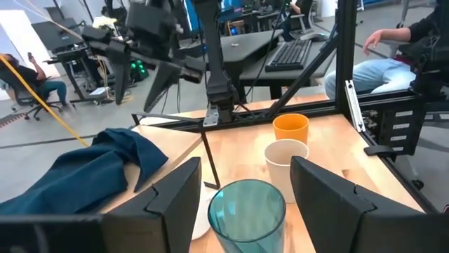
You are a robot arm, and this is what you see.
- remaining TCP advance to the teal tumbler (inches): 6.0
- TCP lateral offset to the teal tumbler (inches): 0.7 to the right
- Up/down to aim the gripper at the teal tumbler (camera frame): down
